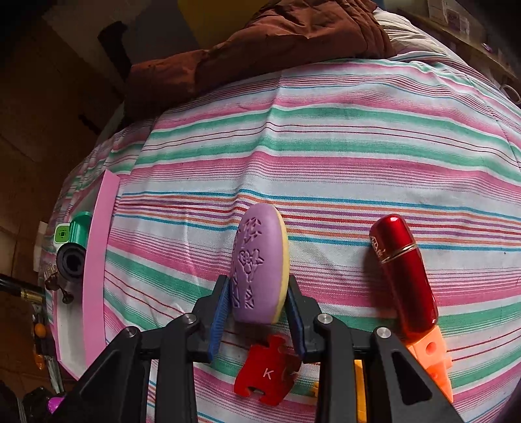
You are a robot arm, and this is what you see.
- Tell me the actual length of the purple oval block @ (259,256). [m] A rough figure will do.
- Probably 0.07 m.
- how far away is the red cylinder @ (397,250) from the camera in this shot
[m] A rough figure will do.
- 0.09 m, roughly.
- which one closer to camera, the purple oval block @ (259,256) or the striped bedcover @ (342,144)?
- The closer one is the purple oval block.
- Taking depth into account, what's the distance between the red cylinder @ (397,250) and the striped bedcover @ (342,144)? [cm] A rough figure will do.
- 10 cm or so.
